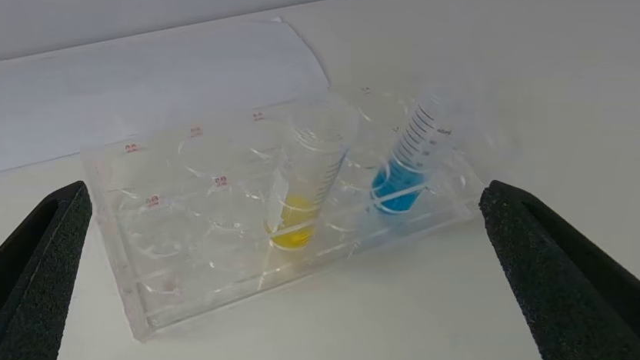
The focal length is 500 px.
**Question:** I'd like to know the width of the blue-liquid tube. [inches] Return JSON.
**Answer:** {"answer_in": 0.9}

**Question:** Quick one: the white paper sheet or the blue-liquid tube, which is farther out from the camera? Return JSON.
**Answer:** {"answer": "white paper sheet"}

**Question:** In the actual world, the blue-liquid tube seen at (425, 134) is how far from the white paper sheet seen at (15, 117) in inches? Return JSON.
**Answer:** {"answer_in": 11.1}

